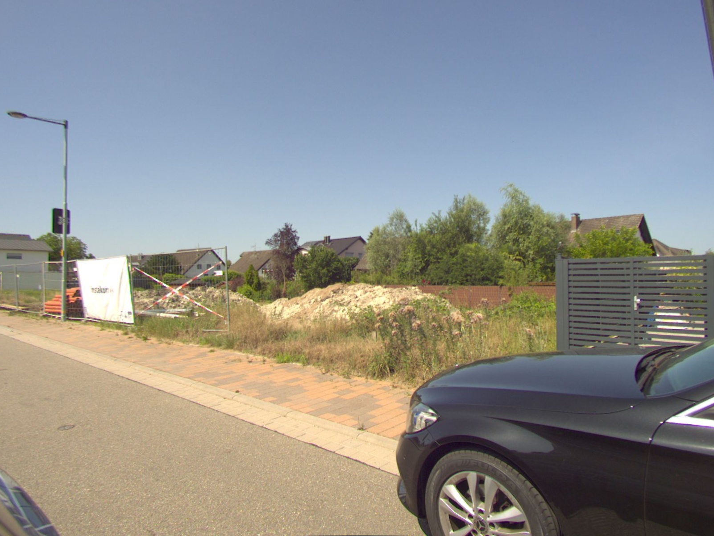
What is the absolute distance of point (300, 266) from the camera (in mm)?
47225

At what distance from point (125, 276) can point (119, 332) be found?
1.42 meters

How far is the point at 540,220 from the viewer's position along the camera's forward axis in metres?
35.5

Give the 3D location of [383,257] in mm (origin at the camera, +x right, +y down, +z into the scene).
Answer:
(2553, -1054, 43011)

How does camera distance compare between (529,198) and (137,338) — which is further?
(529,198)

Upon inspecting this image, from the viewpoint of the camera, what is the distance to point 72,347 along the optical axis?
926cm

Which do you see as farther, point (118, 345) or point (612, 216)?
point (612, 216)

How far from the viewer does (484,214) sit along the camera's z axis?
44.4 meters

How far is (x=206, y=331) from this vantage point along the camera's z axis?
10305mm

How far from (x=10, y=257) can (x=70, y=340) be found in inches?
2645

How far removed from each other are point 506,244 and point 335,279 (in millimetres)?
18362

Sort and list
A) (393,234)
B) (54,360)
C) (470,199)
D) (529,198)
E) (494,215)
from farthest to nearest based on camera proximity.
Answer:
(470,199) → (393,234) → (494,215) → (529,198) → (54,360)

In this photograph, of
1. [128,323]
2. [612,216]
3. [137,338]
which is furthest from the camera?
[612,216]

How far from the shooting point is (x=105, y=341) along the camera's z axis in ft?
33.6

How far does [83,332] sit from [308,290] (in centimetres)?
3700

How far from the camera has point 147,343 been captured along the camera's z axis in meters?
9.80

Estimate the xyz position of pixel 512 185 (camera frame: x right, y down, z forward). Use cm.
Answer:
(1324, -687, 3777)

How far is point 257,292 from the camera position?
55.6 metres

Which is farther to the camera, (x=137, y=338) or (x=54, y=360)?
(x=137, y=338)

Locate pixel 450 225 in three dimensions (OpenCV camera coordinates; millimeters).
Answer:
(8501, -3763, 40090)

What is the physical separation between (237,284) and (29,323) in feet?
144

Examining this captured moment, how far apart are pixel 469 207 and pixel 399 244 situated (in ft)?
26.4

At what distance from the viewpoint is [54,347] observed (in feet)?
31.7
